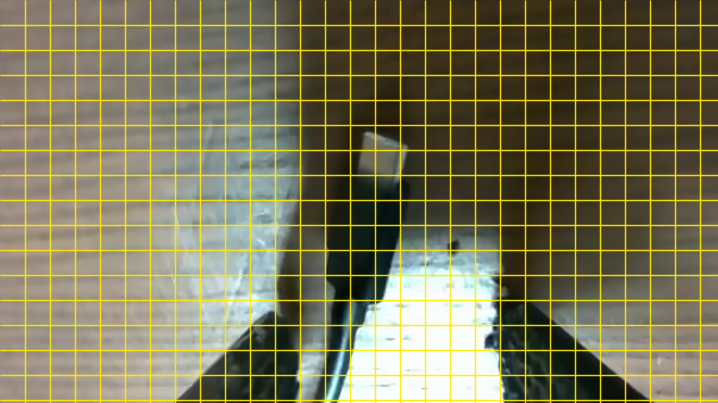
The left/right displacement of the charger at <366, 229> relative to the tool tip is 0.2 cm left.
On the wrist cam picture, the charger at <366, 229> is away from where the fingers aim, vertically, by 2.7 cm up.
